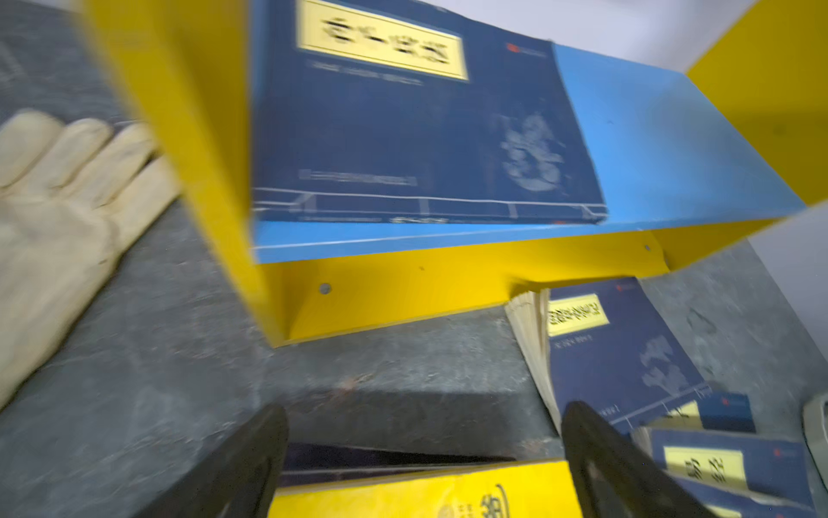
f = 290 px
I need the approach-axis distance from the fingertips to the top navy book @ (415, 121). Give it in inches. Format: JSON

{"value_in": 4.0}

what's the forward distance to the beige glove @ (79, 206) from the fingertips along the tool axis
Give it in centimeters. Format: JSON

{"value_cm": 15.9}

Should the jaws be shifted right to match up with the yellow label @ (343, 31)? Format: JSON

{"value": false}

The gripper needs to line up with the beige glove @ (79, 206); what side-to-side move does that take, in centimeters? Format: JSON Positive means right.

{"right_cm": -26.1}

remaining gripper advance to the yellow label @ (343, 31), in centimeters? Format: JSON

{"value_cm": 12.6}

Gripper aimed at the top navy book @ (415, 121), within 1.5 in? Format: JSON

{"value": false}

